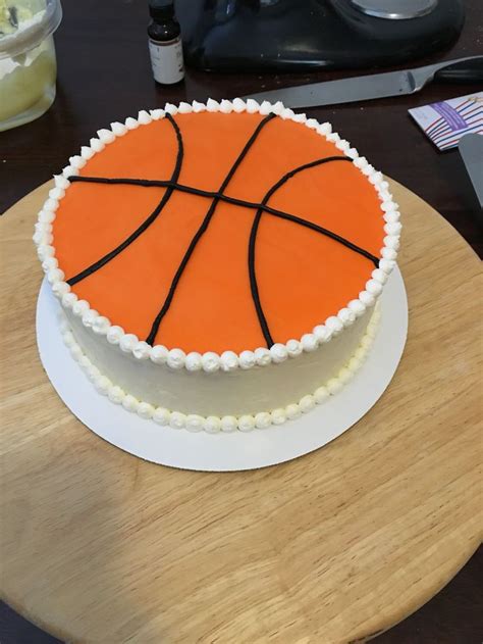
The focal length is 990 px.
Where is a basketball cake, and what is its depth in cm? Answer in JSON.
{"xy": [217, 261], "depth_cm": 60.6}
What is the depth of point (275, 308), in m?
0.60
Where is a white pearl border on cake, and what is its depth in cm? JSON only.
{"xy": [216, 358], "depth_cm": 58.2}
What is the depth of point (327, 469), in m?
0.63
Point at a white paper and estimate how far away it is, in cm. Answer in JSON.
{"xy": [235, 441], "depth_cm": 64.1}
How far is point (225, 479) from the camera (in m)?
0.63
